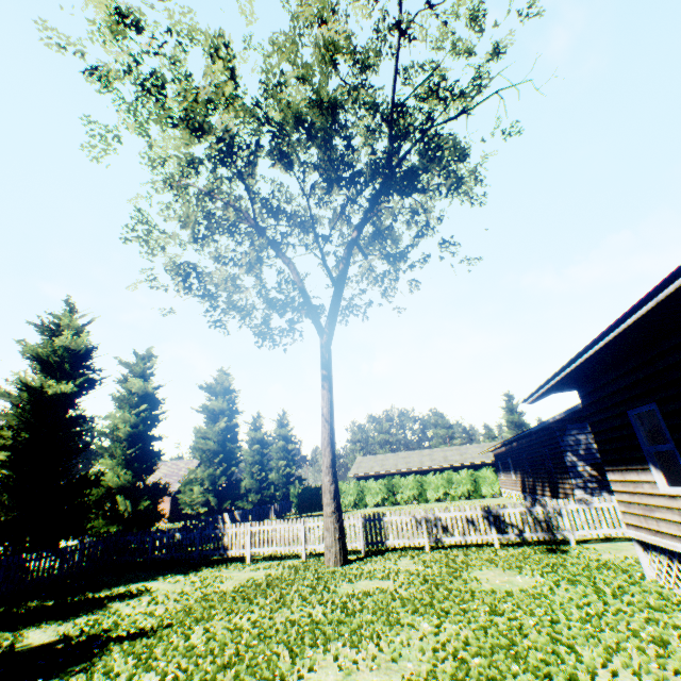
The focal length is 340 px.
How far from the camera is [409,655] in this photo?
538 cm

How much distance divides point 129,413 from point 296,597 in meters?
17.9

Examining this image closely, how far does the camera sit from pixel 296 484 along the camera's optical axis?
39.9m

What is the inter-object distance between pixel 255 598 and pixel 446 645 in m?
5.40

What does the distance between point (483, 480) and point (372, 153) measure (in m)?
33.0

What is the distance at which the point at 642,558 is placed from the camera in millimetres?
7801

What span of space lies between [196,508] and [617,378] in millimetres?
30140

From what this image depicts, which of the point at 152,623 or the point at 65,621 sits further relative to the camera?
the point at 65,621

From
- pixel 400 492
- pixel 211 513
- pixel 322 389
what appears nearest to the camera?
pixel 322 389

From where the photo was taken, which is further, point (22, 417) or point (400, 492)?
point (400, 492)

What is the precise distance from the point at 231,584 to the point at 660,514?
1139 cm

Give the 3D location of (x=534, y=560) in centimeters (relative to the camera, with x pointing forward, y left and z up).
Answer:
(1005, -573, -649)

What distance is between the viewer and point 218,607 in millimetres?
8414

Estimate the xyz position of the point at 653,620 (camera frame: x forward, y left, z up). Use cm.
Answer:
(568, -523, -468)

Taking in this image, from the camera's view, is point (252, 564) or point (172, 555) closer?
point (252, 564)

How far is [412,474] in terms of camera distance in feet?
132

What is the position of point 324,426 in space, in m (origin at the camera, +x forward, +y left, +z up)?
(13.57, 0.66, -3.41)

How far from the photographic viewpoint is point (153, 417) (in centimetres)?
2311

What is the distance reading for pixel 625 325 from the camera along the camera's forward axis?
4.84 meters

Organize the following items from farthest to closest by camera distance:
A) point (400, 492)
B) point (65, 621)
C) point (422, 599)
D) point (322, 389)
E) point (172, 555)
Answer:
point (400, 492)
point (172, 555)
point (322, 389)
point (65, 621)
point (422, 599)

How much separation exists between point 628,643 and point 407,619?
140 inches

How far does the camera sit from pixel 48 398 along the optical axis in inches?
601

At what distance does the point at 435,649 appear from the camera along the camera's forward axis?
17.7ft
